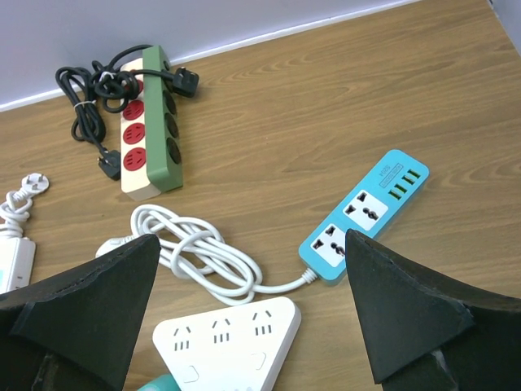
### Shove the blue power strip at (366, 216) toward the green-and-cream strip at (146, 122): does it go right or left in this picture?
left

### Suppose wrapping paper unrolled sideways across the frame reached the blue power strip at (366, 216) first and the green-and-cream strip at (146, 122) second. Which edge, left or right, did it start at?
right

